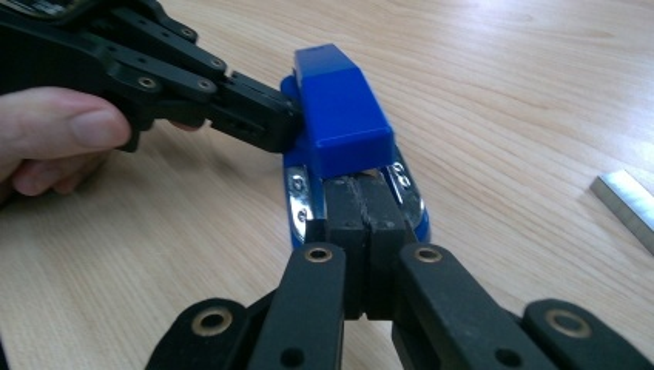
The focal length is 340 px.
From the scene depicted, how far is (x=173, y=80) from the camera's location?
0.406ft

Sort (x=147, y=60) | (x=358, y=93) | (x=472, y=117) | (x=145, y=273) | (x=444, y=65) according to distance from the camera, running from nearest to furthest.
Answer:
(x=358, y=93) → (x=147, y=60) → (x=145, y=273) → (x=472, y=117) → (x=444, y=65)

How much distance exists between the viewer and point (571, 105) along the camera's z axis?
182 mm

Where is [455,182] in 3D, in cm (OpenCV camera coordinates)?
(6.1, -0.1, 15.7)

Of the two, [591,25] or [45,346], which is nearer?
[45,346]

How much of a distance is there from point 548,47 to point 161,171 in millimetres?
255

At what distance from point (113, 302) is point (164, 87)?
0.299ft

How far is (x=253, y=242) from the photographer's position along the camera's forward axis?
0.490 ft

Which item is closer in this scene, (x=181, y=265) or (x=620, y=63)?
(x=181, y=265)

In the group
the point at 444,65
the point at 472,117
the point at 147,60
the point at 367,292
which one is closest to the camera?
the point at 367,292

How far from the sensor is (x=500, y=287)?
4.90 inches

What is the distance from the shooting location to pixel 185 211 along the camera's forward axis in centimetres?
16.5

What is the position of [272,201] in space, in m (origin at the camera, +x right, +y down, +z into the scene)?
(-0.026, 0.008, 0.163)

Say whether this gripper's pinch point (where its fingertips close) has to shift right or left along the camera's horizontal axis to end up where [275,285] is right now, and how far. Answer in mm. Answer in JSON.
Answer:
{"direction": "left", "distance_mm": 29}

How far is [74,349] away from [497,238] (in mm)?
172

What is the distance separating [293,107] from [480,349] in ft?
0.411

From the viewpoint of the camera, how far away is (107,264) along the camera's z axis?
0.151 metres

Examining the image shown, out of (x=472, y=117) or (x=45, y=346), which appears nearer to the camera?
(x=45, y=346)

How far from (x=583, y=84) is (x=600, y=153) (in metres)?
0.057

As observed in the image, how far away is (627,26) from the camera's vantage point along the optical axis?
22.4 centimetres

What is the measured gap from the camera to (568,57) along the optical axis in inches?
8.25

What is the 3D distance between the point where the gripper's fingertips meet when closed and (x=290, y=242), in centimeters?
4.6

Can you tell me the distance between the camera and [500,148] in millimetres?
168

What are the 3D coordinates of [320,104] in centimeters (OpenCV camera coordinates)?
(-0.2, -2.4, 10.0)

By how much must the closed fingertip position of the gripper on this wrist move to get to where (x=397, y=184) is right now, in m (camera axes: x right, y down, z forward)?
(0.020, -0.007, 0.026)

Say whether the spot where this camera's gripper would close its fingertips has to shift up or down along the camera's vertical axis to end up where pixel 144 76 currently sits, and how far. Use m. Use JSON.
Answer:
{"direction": "up", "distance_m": 0.045}

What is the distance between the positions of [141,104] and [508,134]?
0.169 meters
